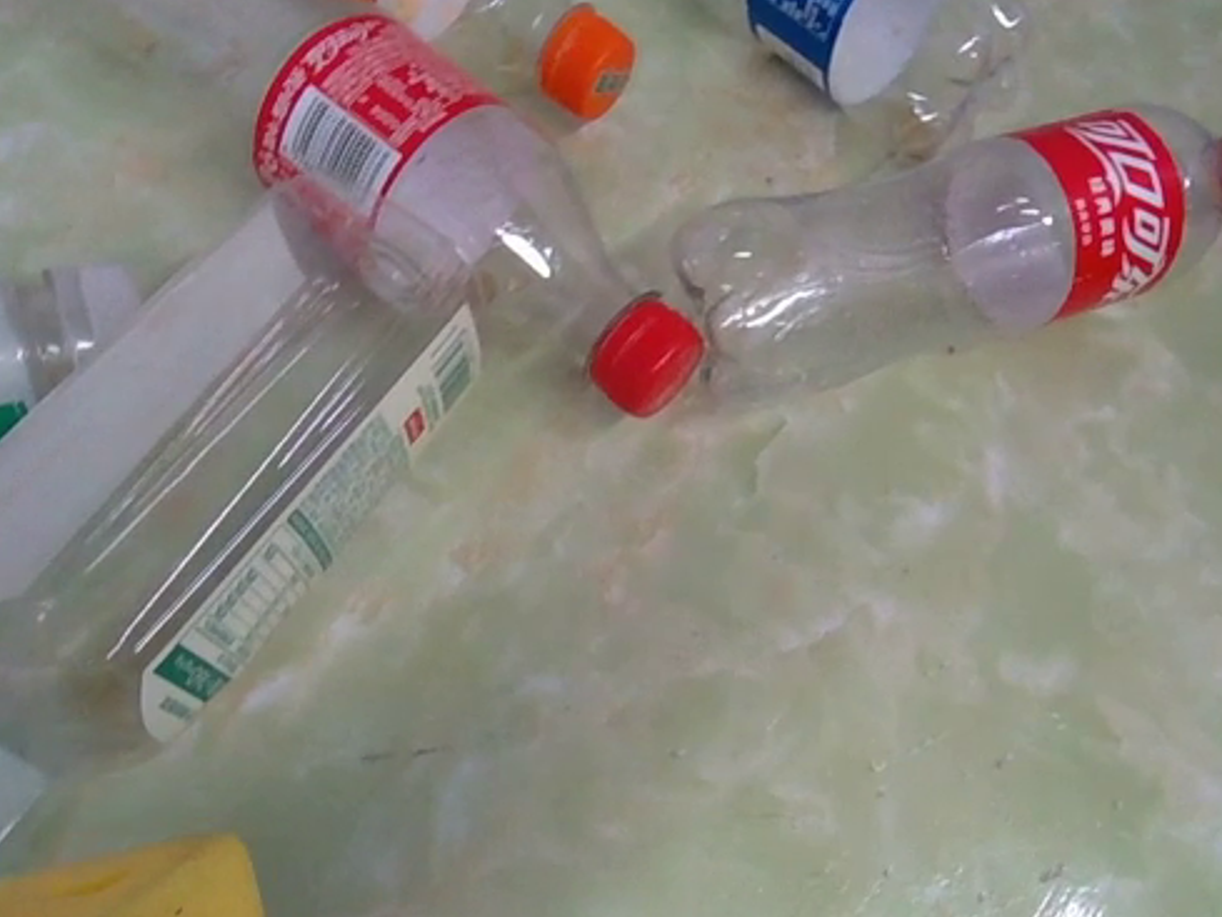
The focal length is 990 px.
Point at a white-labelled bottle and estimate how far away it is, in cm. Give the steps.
Position in the image: (1028, 228)
Endpoints: (977, 144), (1023, 331)
Apparent size = sqrt((1023 - 977)^2 + (331 - 144)^2) = 193 px
Actual size: about 5.8 cm
Depth = focal length * actual size / apparent size = 990 * 5.8 / 193 = 29.8 cm
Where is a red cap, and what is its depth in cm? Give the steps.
Position in the image: (645, 358)
Endpoints: (608, 396), (686, 318)
Apparent size = sqrt((686 - 608)^2 + (396 - 318)^2) = 110 px
Actual size: about 2.9 cm
Depth = focal length * actual size / apparent size = 990 * 2.9 / 110 = 26.1 cm
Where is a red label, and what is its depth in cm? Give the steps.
Position in the image: (1118, 171)
Endpoints: (1091, 116), (1131, 294)
Apparent size = sqrt((1131 - 1091)^2 + (294 - 116)^2) = 182 px
Actual size: about 5.6 cm
Depth = focal length * actual size / apparent size = 990 * 5.6 / 182 = 30.5 cm
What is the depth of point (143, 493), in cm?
25.9
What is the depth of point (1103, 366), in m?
0.343
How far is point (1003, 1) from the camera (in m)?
0.319
